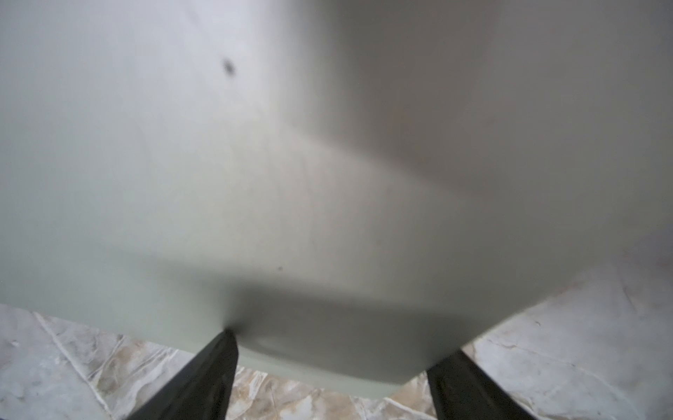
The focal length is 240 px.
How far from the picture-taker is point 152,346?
167mm

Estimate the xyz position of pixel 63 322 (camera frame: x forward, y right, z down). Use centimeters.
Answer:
(16.9, -19.3, 7.6)

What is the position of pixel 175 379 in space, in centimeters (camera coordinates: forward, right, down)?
(6.7, -4.4, 4.5)

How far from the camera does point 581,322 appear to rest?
14.6 centimetres

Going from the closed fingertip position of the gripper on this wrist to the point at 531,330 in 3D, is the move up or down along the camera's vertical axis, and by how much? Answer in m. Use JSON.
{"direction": "down", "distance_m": 0.021}

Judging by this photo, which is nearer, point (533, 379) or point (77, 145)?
point (77, 145)

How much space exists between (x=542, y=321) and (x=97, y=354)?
0.997ft

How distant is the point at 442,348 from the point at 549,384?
0.137m

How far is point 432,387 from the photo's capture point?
89 mm

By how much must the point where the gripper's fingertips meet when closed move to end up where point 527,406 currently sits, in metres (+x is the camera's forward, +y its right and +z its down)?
(0.059, 0.127, 0.070)

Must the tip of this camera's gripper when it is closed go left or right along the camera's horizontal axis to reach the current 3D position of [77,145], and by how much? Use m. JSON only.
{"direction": "left", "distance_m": 0.052}

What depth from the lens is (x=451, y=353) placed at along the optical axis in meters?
0.079

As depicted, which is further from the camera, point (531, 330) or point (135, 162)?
point (531, 330)

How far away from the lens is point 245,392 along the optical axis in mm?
165

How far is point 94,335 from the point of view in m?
0.168

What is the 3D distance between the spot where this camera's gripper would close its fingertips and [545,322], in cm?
14.4

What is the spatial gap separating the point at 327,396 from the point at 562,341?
154 millimetres

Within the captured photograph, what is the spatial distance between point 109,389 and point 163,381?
0.043 m

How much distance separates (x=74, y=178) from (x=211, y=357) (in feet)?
0.196

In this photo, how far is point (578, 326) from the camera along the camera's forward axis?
0.147 metres

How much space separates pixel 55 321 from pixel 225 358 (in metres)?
0.183

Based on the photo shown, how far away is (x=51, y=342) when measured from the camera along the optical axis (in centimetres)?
17.1

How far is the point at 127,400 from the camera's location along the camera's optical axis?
17.2 centimetres

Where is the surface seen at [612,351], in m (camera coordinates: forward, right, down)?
(0.147, 0.175, 0.083)
